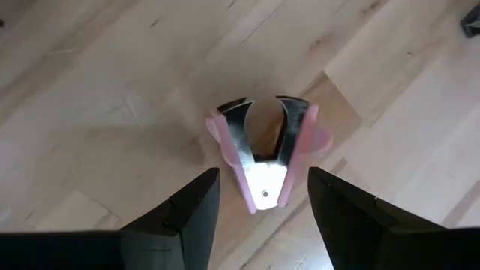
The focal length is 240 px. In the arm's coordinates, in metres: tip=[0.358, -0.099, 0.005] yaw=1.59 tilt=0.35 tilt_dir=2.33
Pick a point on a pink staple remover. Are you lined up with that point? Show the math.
Pink staple remover: at (265, 180)
Where the gripper would land: (264, 173)
Gap right in the picture: about 0.001 m
Gap up in the picture: about -0.004 m
Picture right, in the arm's axes = (cos(yaw), sin(yaw)) = (cos(1.59), sin(1.59)) = (-0.019, 1.000)
Picture up, in the arm's axes = (-sin(yaw), cos(yaw)) = (-1.000, -0.019)
Move = gap right * picture right + gap up * picture up = 0.001 * (-0.019, 1.000) + (-0.004) * (-1.000, -0.019) = (0.004, 0.001) m
New position = tip + move = (0.358, -0.099) + (0.004, 0.001) = (0.362, -0.098) m
Length of the move = sqrt(0.004^2 + 0.001^2) = 0.004 m
Lined up (within 0.02 m)? 0.004 < 0.02, so yes
